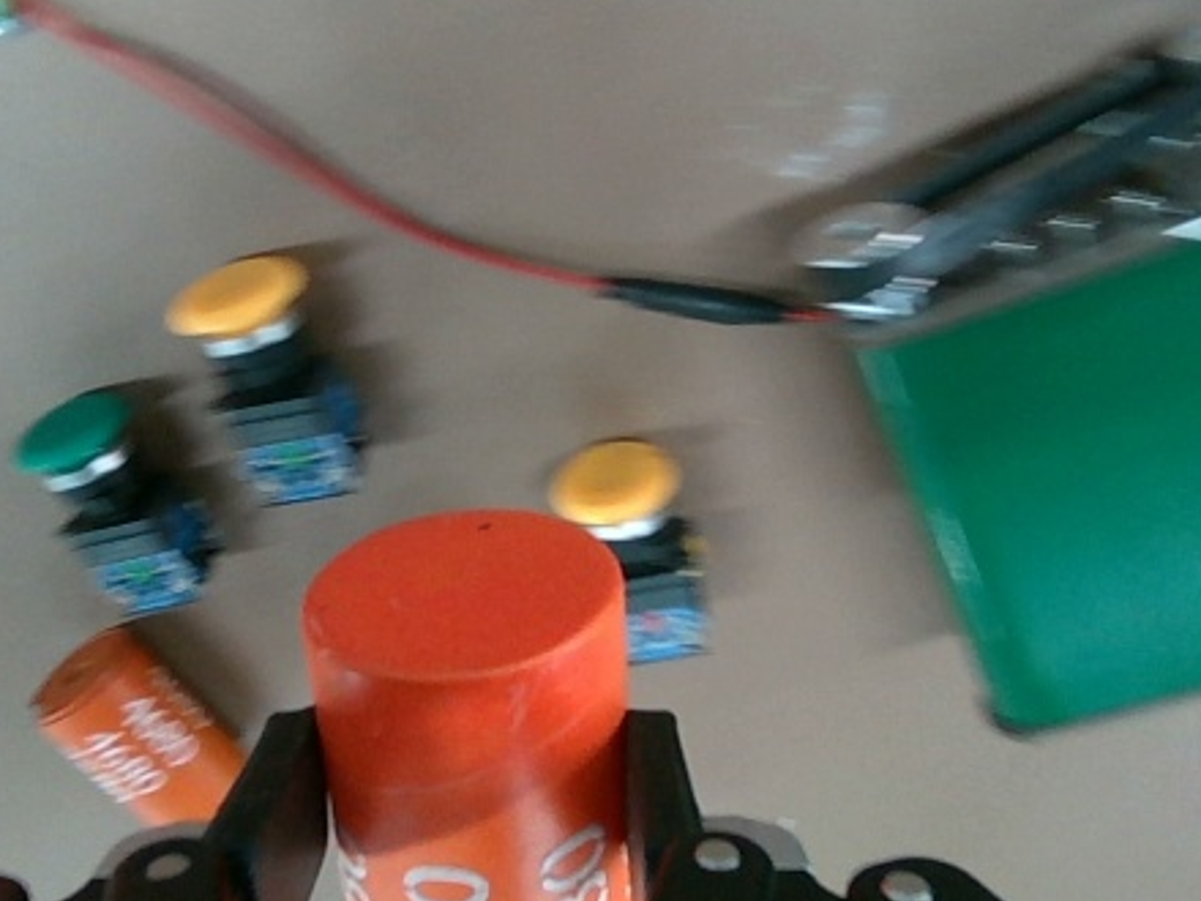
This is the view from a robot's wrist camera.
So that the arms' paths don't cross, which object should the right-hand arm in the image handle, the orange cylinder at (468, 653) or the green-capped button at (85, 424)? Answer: the orange cylinder
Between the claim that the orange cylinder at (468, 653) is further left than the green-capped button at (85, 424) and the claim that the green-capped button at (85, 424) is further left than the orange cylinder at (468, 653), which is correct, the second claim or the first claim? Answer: the second claim
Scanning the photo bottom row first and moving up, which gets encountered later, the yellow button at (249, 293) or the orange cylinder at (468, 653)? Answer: the yellow button
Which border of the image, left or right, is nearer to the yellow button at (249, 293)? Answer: left
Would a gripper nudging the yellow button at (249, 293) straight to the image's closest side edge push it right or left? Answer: left
